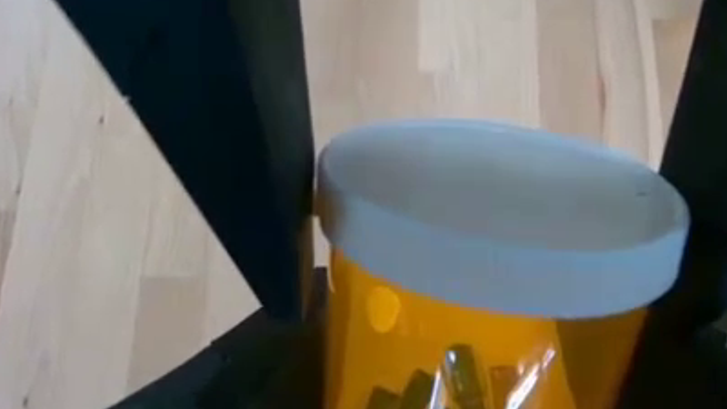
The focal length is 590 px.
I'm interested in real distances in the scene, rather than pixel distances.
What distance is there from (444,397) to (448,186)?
0.082ft

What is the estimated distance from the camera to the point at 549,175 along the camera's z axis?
0.077 meters

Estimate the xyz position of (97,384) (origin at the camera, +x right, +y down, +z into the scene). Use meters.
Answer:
(-0.175, 0.118, 0.399)

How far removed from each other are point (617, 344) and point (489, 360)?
1.6cm

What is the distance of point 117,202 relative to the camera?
42.8 cm

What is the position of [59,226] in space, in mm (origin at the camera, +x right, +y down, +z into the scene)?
(-213, 15, 426)

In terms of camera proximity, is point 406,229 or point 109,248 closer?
point 406,229

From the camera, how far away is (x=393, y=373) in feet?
0.233

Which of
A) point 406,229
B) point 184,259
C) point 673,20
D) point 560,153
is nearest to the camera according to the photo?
point 406,229

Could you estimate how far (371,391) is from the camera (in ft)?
0.242

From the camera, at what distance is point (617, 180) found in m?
0.077

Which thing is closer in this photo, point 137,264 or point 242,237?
point 242,237

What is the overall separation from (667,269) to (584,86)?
0.412 metres

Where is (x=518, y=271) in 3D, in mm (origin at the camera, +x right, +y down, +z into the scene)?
(16, 7, 60)

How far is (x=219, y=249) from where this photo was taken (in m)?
0.418

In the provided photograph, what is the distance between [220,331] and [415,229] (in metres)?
0.367

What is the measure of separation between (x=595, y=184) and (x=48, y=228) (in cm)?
43.1

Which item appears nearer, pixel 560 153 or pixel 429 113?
pixel 560 153

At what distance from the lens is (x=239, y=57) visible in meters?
0.050

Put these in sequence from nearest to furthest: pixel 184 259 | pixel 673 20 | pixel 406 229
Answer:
pixel 406 229, pixel 184 259, pixel 673 20

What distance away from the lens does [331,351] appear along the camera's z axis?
80 mm

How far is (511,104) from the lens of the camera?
1.439 ft

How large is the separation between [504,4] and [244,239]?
44.4cm
